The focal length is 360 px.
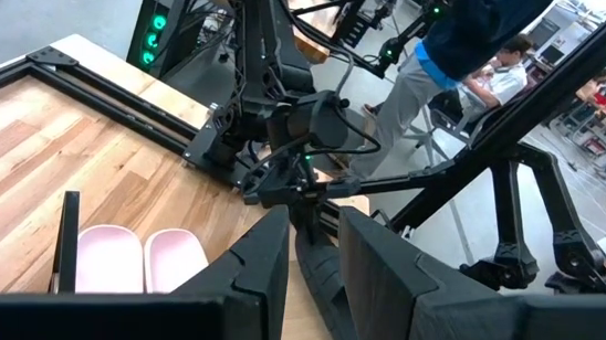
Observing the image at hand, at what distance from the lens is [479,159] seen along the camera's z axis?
1.922 feet

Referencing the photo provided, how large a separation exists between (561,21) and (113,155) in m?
4.53

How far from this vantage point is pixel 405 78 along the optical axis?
2112 millimetres

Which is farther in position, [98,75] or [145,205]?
[98,75]

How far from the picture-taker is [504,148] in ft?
1.84

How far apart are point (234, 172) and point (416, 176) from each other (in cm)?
33.2

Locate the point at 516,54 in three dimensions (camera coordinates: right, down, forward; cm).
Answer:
(177.0, -95.9, 300.0)

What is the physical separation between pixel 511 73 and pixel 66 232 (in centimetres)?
342.2

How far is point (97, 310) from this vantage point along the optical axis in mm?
34

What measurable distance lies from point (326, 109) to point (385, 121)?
6.069ft

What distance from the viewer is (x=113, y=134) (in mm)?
625

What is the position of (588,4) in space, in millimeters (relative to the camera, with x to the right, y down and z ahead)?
(2833, -1643, 3612)

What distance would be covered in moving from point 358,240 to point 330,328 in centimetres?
47.1

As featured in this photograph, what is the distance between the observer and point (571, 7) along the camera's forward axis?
12.029 feet

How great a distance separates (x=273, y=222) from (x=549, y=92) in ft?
1.81

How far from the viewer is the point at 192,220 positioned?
58.7cm

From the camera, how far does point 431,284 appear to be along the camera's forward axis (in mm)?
63

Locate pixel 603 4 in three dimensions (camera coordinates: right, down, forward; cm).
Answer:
(293.1, -161.8, 356.6)

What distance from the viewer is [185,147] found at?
67.4cm

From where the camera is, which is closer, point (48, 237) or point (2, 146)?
point (48, 237)

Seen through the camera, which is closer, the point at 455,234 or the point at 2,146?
the point at 2,146

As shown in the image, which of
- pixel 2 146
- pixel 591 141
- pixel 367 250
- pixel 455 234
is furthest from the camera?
pixel 591 141

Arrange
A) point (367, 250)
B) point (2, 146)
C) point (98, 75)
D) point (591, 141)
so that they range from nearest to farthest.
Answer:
point (367, 250) < point (2, 146) < point (98, 75) < point (591, 141)
